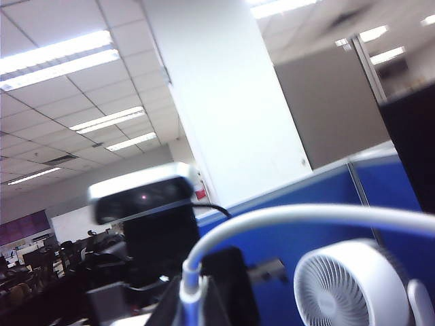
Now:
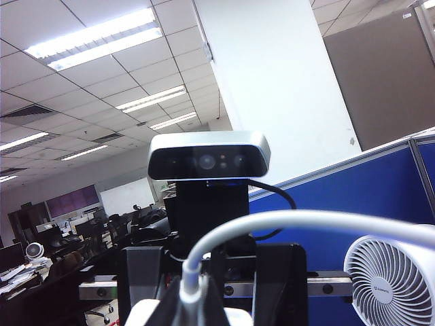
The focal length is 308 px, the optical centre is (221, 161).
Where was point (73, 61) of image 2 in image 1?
[24, 81]
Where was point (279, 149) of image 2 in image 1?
[236, 170]
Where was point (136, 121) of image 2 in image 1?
[92, 143]
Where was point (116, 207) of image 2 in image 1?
[69, 233]
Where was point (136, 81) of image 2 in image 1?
[91, 102]
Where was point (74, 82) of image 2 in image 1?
[24, 102]
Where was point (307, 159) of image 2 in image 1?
[263, 179]
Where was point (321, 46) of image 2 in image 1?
[272, 74]
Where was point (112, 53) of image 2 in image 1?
[66, 74]
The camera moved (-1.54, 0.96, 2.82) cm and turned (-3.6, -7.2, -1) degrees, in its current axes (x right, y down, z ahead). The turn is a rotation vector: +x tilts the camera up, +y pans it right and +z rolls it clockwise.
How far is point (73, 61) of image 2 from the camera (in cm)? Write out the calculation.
Same point in image 1: (24, 81)
Lens distortion: small
With the camera's turn undone = (24, 81) rotated by (3.6, 7.2, 1) degrees = (73, 63)
Shift in y = 63 - 61 = 2 px, too small to triangulate
Depth by eye ≈ 318.2 cm
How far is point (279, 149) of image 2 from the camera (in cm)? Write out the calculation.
Same point in image 1: (236, 170)
Lens distortion: small
With the camera's turn undone = (236, 170) rotated by (3.6, 7.2, 1) degrees = (275, 151)
Shift in x = 275 - 279 = -4 px, too small to triangulate
Depth by eye ≈ 191.5 cm
